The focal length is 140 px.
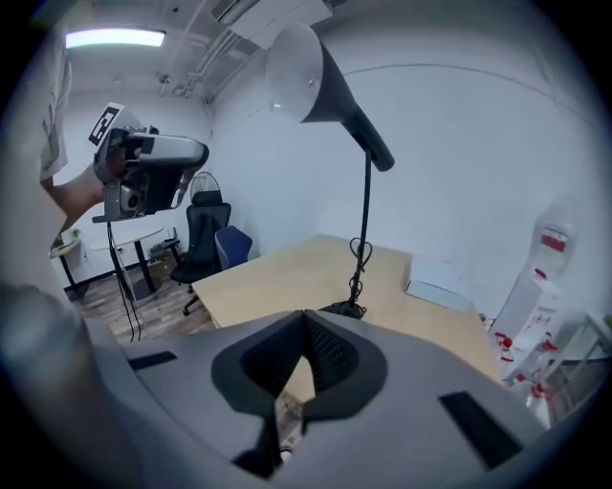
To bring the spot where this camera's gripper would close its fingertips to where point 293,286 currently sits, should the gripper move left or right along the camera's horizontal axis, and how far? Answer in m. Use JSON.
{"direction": "left", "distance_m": 0.048}

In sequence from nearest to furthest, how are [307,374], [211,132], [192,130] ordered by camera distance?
[307,374] → [192,130] → [211,132]

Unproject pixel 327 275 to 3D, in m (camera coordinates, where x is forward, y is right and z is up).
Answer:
(0.614, 0.086, -0.143)

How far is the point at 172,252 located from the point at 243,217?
1011 mm

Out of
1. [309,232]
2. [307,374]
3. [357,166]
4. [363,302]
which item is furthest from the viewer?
[309,232]

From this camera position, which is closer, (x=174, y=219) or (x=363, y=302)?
(x=363, y=302)

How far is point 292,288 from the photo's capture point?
514mm

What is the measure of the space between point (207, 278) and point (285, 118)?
5.024 feet

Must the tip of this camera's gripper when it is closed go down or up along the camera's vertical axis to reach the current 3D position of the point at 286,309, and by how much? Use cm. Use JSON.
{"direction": "down", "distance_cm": 15.0}

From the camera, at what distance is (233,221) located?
207.5cm

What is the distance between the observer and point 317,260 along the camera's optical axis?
75.7cm

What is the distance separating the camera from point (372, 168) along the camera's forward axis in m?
0.90

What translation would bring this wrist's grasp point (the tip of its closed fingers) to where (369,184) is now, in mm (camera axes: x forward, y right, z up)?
(169, 136, 173)

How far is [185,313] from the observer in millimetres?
1180

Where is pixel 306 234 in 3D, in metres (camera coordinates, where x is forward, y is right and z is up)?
(1.354, -0.011, 0.077)

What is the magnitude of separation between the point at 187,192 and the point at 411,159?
3100mm

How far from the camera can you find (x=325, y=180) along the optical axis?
3.669 feet

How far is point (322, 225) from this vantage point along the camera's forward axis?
4.057 ft

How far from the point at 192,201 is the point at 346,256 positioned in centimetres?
163.8

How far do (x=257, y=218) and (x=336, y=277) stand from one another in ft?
4.65

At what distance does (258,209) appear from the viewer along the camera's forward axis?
166.9cm

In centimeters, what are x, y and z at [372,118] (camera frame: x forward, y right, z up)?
(78.8, 45.9, 87.8)

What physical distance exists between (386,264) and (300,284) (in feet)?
1.64

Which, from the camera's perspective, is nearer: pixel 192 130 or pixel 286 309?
pixel 286 309

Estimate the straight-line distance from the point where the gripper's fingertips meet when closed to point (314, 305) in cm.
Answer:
36.5

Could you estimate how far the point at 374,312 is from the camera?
404 mm
